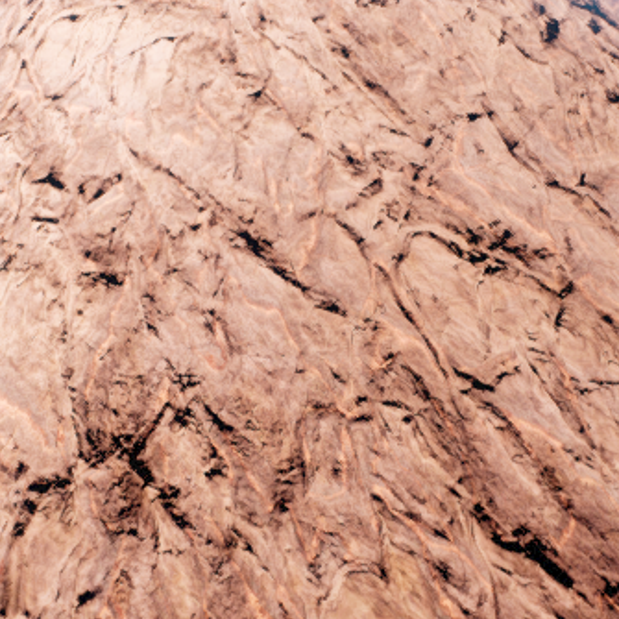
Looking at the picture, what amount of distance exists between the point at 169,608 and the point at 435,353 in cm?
188

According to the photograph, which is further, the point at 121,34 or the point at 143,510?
the point at 121,34

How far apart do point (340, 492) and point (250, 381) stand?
792 mm

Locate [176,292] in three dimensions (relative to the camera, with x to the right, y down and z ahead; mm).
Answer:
(-807, -82, 3617)

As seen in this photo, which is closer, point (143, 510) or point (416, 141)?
point (143, 510)

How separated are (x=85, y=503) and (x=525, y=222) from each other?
121 inches

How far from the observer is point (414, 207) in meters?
3.86

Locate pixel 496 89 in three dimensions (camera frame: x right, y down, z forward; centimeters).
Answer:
(131, -151, 445)

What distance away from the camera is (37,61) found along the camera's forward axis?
529cm

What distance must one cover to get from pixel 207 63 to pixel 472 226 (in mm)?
2420

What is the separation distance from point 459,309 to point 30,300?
2654mm

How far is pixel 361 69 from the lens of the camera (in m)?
4.56

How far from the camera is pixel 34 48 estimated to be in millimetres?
5412

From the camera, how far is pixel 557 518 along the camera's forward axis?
2722mm

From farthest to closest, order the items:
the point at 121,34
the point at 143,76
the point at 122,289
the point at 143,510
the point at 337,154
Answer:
the point at 121,34 > the point at 143,76 > the point at 337,154 > the point at 122,289 > the point at 143,510

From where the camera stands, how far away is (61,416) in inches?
126

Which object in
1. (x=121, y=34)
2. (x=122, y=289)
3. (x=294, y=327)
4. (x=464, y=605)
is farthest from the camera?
(x=121, y=34)

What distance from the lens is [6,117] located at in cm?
498

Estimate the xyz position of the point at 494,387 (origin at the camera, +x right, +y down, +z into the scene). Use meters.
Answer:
(0.98, 0.43, 3.13)

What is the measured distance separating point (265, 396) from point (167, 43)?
325 cm

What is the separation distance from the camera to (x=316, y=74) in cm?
458

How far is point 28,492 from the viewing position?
2950mm

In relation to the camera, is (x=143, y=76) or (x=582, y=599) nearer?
(x=582, y=599)
